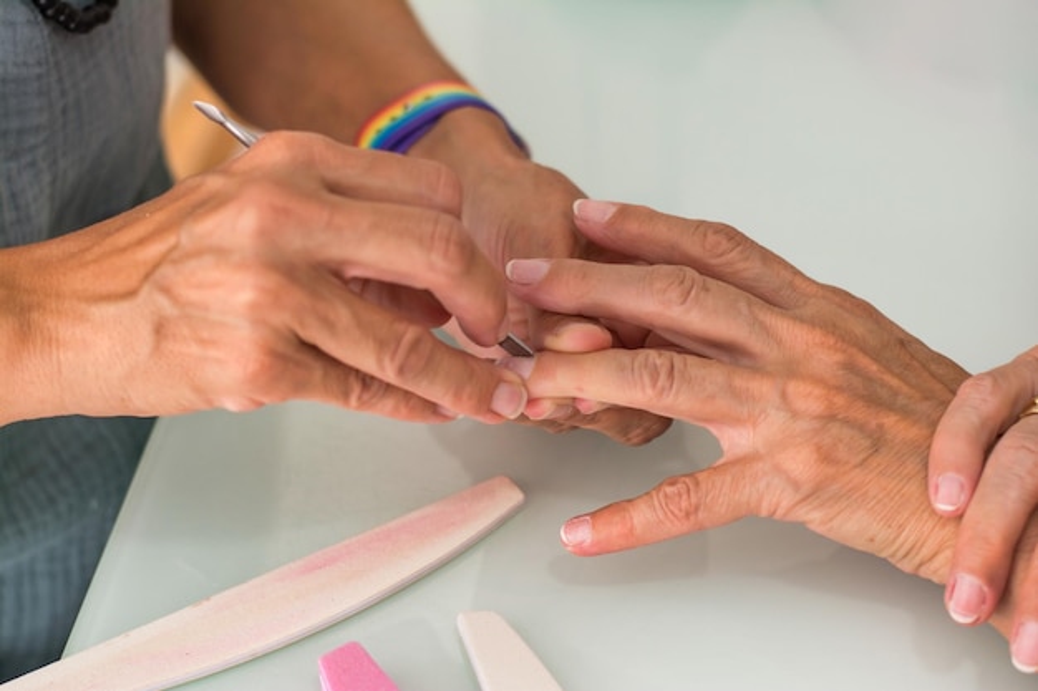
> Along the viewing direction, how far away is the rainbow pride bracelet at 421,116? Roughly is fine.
Approximately 67 centimetres.
